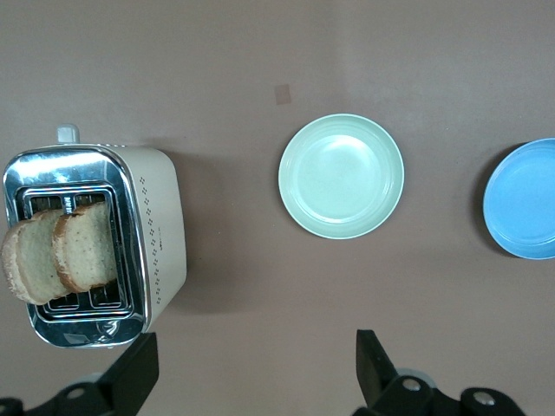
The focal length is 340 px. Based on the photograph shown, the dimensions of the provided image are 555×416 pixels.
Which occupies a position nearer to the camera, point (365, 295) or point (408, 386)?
point (408, 386)

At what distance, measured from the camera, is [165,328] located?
0.602m

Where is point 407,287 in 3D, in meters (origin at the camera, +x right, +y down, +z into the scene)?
(0.222, 0.132, 0.586)

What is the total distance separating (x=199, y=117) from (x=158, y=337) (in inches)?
15.58

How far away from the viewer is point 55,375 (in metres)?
0.620

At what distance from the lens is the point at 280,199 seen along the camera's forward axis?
1.844 feet

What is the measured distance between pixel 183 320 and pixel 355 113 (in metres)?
0.463

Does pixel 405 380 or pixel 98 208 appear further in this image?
pixel 98 208

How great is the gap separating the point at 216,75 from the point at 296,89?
128 millimetres

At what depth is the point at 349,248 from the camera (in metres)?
0.575

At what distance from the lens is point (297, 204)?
0.549 meters

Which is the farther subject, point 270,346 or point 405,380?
point 270,346

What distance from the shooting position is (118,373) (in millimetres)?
115

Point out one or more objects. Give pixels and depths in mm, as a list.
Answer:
- empty mint-green plate (340, 177): 549 mm
- blue plate (525, 199): 552 mm

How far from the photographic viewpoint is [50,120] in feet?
1.778

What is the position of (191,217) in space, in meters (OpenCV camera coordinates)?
(-0.150, 0.009, 0.567)

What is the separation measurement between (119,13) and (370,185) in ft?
1.569

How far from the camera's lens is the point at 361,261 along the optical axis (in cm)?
57.9
